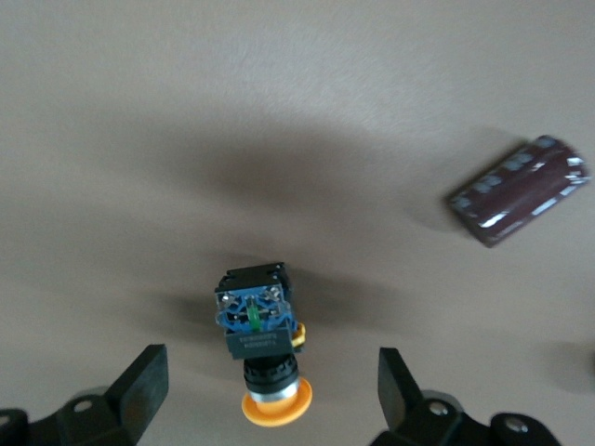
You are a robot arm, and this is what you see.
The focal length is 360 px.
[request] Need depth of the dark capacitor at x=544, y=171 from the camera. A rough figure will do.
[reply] 16 centimetres or so.
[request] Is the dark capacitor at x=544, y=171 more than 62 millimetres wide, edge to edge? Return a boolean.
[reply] False
